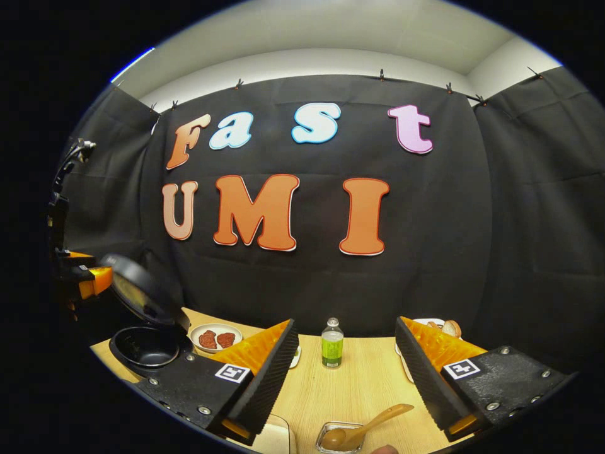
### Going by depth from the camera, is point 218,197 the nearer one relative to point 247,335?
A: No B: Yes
A

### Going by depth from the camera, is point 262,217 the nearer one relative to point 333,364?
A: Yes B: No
B

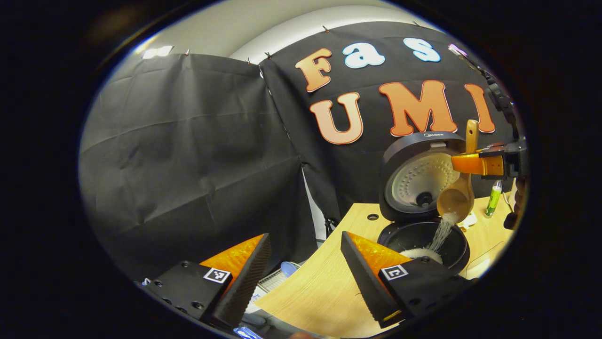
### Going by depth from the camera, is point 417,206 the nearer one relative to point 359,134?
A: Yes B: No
A

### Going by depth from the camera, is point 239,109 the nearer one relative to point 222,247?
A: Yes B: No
B

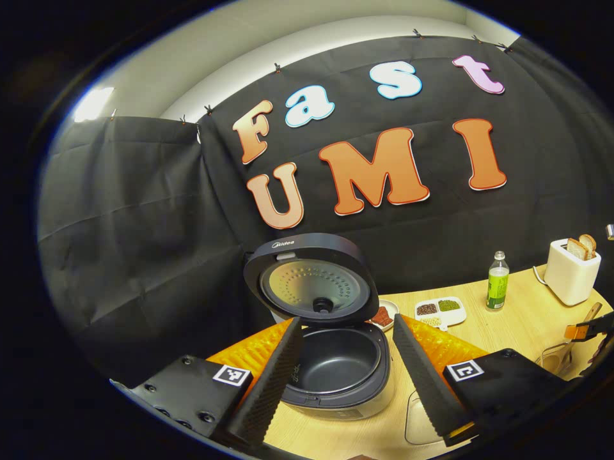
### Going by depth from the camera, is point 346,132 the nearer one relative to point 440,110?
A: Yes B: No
B

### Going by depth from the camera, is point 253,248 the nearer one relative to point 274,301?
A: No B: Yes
A

